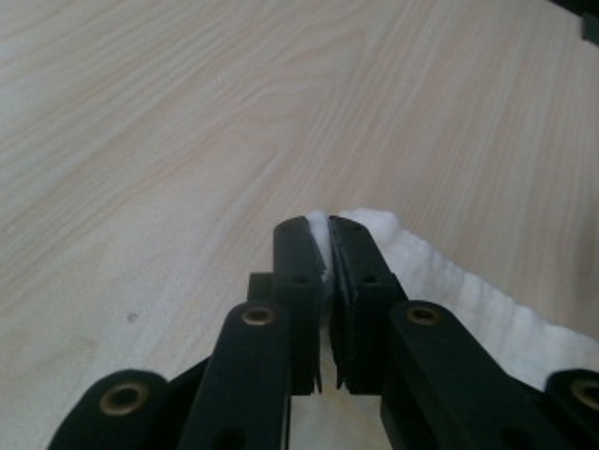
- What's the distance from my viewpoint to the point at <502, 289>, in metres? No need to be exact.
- Its depth is about 0.19 m.
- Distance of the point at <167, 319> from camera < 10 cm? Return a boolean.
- false
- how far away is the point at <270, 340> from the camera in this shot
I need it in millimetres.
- Roughly 64 mm from the viewpoint.
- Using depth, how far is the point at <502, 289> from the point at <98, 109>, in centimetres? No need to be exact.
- They're about 20 cm apart.
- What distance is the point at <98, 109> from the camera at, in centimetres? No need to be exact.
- Close to 18 cm.
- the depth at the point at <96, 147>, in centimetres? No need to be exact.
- The point at <96, 147> sits about 17 cm away.
